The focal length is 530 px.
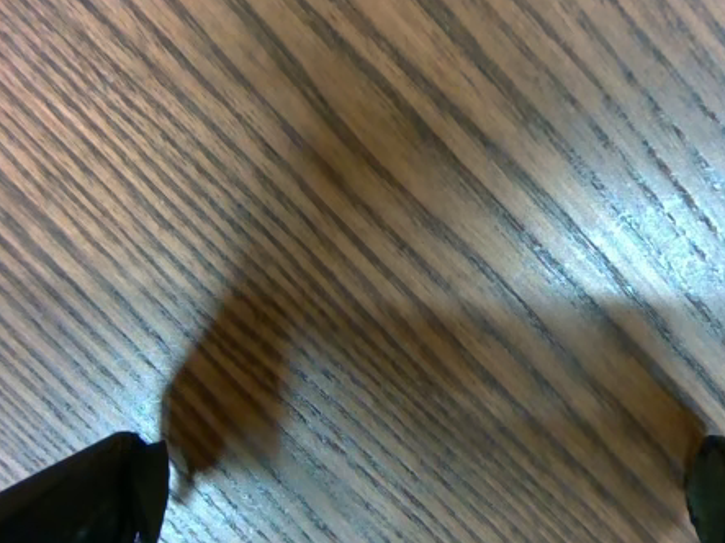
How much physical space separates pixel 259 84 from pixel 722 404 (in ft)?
0.32

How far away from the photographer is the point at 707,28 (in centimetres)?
7.8

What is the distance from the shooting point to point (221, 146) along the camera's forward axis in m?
0.09

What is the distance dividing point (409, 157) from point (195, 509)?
0.264 ft

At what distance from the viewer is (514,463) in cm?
9.7

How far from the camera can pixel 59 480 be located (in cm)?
8.0

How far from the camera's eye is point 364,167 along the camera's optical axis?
0.09 m

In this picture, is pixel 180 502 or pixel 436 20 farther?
pixel 180 502

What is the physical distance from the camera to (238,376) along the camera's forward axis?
0.10 metres

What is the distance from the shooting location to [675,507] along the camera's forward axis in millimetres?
95

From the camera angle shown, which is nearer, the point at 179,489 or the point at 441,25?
the point at 441,25

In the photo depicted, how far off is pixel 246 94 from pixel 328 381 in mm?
52

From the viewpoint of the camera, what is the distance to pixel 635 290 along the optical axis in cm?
8.8

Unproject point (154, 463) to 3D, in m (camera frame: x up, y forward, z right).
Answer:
(-0.037, 0.104, -0.039)

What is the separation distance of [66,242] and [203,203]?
0.088 feet

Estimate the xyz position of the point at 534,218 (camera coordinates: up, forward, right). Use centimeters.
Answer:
(0.9, 8.8, 2.9)

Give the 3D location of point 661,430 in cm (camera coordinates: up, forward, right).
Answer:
(-2.9, 9.2, 5.5)

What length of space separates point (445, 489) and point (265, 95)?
0.08m

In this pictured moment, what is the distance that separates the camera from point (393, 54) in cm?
8.6

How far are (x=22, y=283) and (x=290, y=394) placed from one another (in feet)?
0.17

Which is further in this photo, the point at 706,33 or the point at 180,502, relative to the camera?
the point at 180,502
